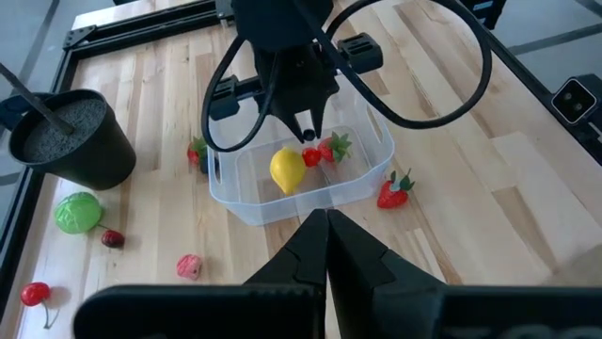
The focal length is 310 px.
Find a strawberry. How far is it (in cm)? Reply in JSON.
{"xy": [393, 191], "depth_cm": 34.8}
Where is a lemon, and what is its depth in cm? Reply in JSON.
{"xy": [287, 164], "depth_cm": 35.8}
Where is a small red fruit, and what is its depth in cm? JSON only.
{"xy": [312, 155], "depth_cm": 39.5}
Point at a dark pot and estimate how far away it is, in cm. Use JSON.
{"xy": [97, 165], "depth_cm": 38.4}
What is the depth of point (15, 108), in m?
0.494
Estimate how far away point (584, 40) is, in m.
1.646
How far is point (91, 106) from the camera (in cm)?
39.0
